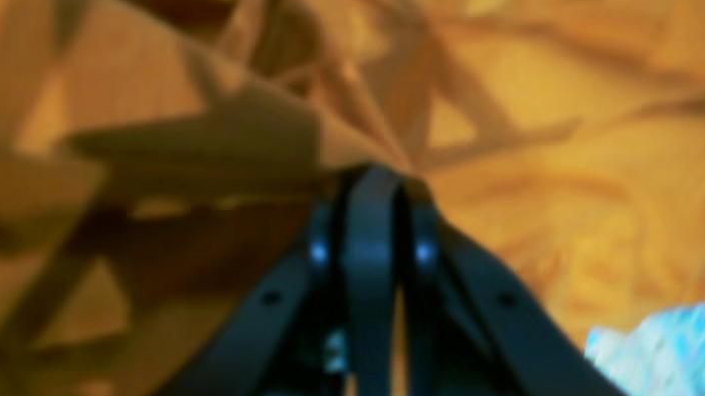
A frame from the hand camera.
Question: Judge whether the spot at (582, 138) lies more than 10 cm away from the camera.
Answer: Yes.

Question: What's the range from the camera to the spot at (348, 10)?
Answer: Roughly 14.1 cm.

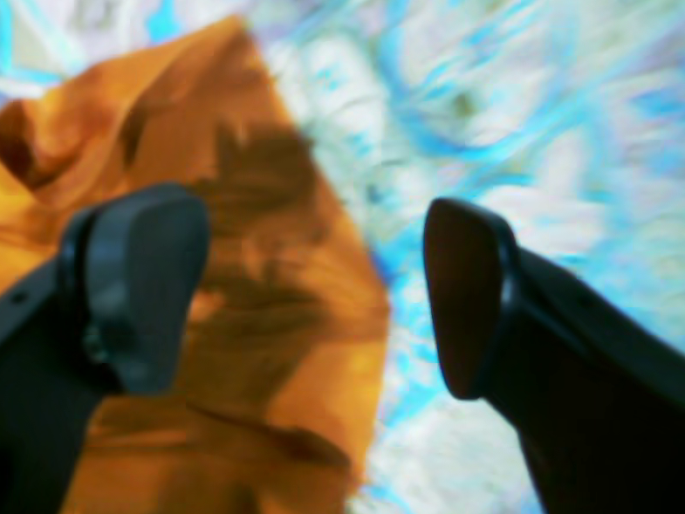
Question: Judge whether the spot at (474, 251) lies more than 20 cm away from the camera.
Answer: No.

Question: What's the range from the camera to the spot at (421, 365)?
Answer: Roughly 23.9 cm.

